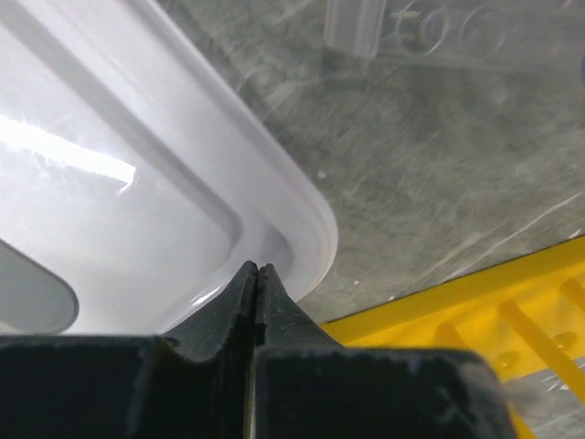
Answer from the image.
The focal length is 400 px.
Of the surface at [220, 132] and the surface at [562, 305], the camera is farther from the surface at [562, 305].
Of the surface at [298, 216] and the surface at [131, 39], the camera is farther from the surface at [298, 216].
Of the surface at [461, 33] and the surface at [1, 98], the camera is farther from the surface at [461, 33].
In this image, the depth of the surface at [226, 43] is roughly 13 cm.
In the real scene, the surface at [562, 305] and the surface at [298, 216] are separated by 15 cm, point to point.
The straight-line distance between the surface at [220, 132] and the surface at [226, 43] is 3 cm.
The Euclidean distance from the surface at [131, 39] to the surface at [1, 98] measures 4 cm.
